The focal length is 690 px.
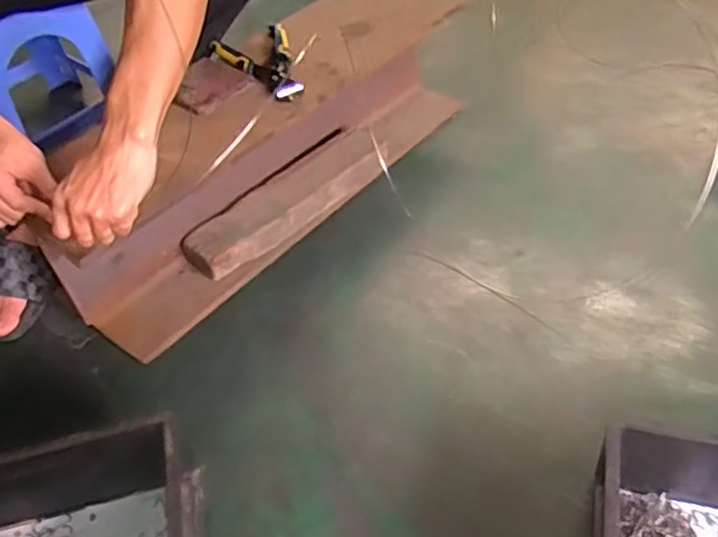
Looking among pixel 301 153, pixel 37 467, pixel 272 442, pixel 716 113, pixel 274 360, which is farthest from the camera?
pixel 716 113

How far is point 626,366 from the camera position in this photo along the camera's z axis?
811mm

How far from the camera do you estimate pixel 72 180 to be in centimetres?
65.5

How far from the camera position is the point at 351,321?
0.91m

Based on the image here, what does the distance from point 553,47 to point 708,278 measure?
669mm

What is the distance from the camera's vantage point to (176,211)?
96.3 cm

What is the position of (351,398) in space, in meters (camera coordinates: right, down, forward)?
(-0.009, 0.154, 0.818)

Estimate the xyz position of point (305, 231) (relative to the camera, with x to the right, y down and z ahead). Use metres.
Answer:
(-0.078, -0.055, 1.022)

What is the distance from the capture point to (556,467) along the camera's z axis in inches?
28.99

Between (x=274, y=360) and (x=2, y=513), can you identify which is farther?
(x=274, y=360)

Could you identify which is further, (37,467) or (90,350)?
(90,350)

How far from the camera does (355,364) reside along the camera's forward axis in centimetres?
85.6

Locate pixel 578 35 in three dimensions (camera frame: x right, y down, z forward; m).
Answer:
(0.451, -0.480, 1.422)

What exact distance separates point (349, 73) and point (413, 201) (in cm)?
20.7

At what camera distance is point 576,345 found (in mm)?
848

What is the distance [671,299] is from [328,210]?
1.607 ft

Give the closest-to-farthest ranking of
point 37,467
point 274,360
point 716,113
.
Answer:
point 37,467 < point 274,360 < point 716,113

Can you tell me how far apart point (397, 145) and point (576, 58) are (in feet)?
1.47

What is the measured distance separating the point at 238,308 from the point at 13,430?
0.32 m

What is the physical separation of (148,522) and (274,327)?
11.13 inches

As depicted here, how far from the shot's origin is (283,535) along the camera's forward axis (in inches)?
27.63

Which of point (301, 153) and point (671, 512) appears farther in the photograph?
point (301, 153)

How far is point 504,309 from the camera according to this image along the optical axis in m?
0.90
